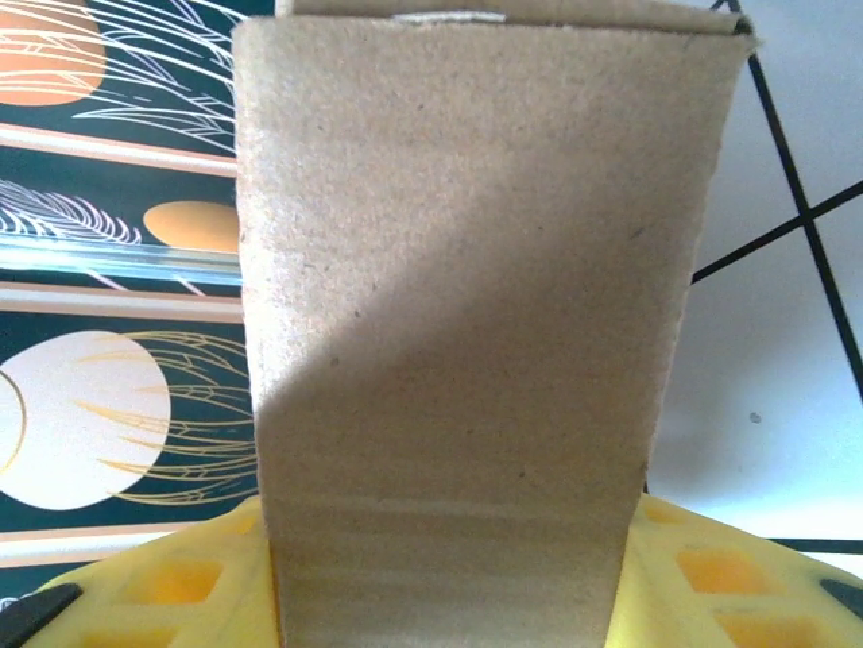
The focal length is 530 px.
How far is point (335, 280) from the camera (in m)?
0.064
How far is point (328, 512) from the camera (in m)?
0.076
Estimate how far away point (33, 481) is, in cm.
72.3
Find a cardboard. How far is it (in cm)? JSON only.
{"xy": [472, 201], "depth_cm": 6.0}
